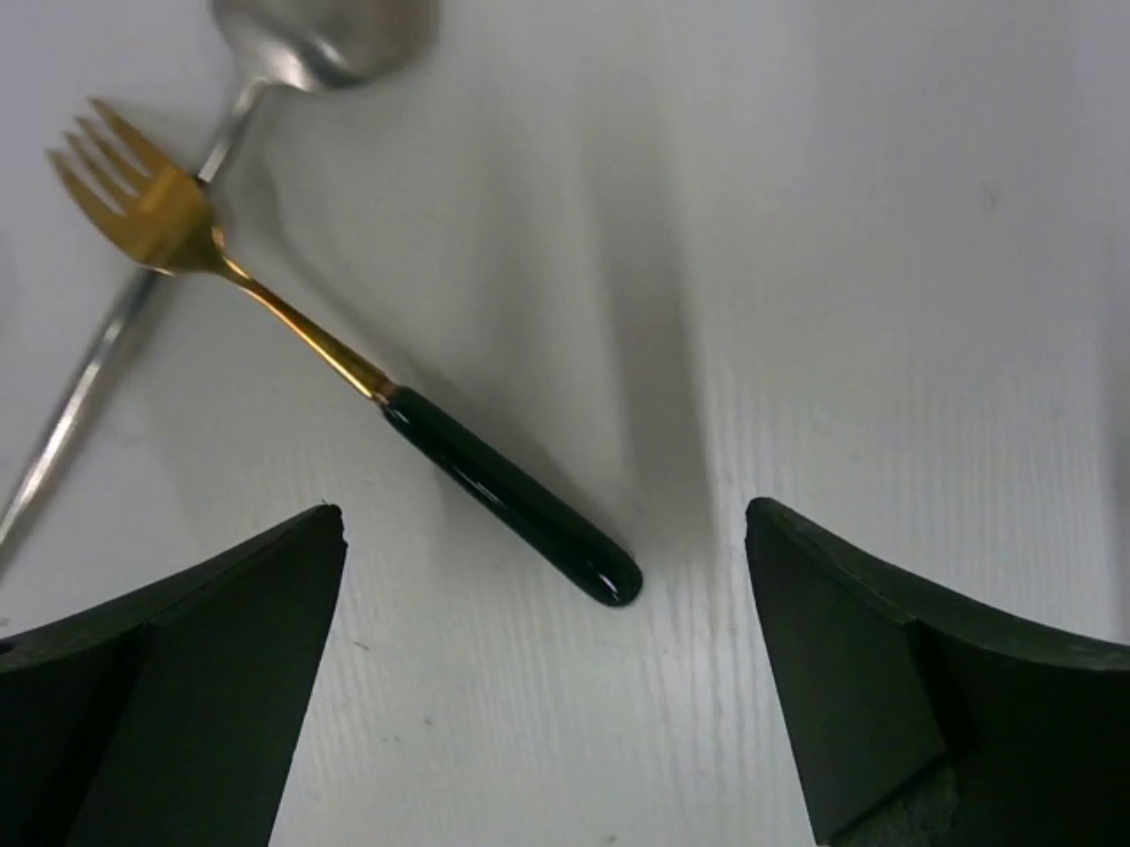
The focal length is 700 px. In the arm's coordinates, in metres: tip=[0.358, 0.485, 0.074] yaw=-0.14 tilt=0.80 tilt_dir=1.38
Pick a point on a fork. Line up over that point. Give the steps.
Fork: pixel (138, 198)
Spot straight below the gripper: (542, 491)
Error right in the picture ≈ -0.098 m
Error up in the picture ≈ 0.075 m
Picture right, in the arm's axes = (cos(yaw), sin(yaw)) = (cos(-0.14), sin(-0.14)) = (0.990, -0.140)
Picture up, in the arm's axes = (-sin(yaw), cos(yaw)) = (0.140, 0.990)
Move = error right · picture right + error up · picture up = -0.098 · (0.990, -0.140) + 0.075 · (0.140, 0.990) = (-0.087, 0.088) m
New position = tip + move = (0.358, 0.485) + (-0.087, 0.088) = (0.271, 0.573) m
Distance to move = √((-0.087)² + 0.088²) = 0.124 m
Lined up before moving (within 0.02 m)? 0.124 ≥ 0.02, so no
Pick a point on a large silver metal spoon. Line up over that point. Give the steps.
Large silver metal spoon: pixel (308, 44)
Spot straight below the gripper: (542, 491)
Error right in the picture ≈ -0.057 m
Error up in the picture ≈ 0.113 m
Picture right, in the arm's axes = (cos(yaw), sin(yaw)) = (cos(-0.14), sin(-0.14)) = (0.990, -0.140)
Picture up, in the arm's axes = (-sin(yaw), cos(yaw)) = (0.140, 0.990)
Move = error right · picture right + error up · picture up = -0.057 · (0.990, -0.140) + 0.113 · (0.140, 0.990) = (-0.041, 0.120) m
New position = tip + move = (0.358, 0.485) + (-0.041, 0.120) = (0.317, 0.605) m
Distance to move = √((-0.041)² + 0.120²) = 0.127 m
Lined up before moving (within 0.02 m)? 0.127 ≥ 0.02, so no
